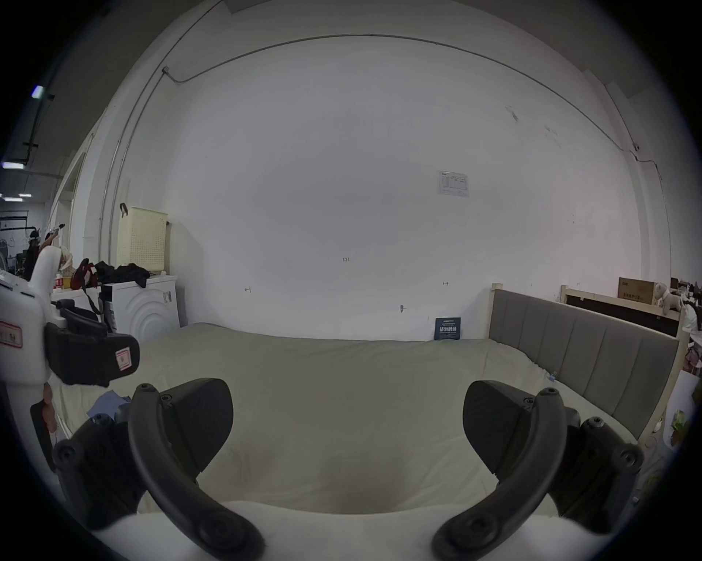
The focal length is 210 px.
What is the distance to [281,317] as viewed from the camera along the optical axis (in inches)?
48.90

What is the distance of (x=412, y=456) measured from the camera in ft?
1.176

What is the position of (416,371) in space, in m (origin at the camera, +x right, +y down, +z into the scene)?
(0.267, 0.375, 0.775)

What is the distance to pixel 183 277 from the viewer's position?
50.05 inches

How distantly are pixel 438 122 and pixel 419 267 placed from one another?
3.437ft

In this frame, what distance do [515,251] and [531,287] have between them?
12.42 inches

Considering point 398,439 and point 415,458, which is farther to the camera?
point 398,439

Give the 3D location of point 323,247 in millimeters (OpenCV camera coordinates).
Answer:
(-161, -198, 1201)

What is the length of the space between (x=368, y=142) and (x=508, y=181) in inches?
40.39

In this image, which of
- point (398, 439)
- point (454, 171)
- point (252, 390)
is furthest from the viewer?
point (454, 171)

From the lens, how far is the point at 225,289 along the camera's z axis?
4.113ft

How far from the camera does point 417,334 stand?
1211mm

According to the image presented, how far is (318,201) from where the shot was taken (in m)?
1.182

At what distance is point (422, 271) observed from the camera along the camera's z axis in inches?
46.66

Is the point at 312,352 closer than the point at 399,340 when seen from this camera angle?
Yes

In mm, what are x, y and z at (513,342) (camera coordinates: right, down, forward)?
(832, 317, 820)

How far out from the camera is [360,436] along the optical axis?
1.445ft

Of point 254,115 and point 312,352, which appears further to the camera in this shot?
point 254,115

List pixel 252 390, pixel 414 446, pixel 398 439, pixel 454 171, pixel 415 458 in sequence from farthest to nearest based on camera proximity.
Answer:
pixel 454 171 → pixel 252 390 → pixel 398 439 → pixel 414 446 → pixel 415 458

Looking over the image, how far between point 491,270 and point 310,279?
3.789 ft

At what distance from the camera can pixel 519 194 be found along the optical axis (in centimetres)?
108.4

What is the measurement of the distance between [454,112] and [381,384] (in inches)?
69.96

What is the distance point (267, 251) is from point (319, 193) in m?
0.479
